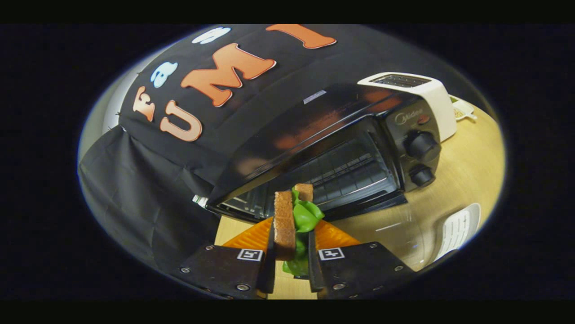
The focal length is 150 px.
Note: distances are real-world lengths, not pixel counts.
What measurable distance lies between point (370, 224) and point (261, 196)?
0.248 m

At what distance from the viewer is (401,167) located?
0.128m

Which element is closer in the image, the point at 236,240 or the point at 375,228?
the point at 236,240

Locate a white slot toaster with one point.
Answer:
[417, 92]

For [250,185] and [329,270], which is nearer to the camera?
[329,270]

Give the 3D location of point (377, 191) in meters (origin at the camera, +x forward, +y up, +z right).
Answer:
(0.195, -0.042, 0.132)

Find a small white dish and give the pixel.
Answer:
(462, 110)

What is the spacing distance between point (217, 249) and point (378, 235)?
0.729 feet

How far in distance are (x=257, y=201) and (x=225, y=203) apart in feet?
0.273

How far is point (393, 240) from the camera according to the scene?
153 millimetres

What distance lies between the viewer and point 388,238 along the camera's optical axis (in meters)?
0.162

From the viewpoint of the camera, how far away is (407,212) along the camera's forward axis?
16.6cm

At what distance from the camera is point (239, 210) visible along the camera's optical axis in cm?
27.5

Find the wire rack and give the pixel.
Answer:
[346, 175]

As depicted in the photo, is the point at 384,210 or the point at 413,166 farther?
the point at 384,210

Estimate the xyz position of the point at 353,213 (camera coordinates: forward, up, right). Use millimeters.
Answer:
(220, -87, 105)

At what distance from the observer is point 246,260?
6.1cm

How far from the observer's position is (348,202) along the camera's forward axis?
0.224 m

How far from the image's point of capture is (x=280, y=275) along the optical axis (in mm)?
239

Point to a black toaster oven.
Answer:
[323,135]

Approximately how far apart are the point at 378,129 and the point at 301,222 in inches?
4.20
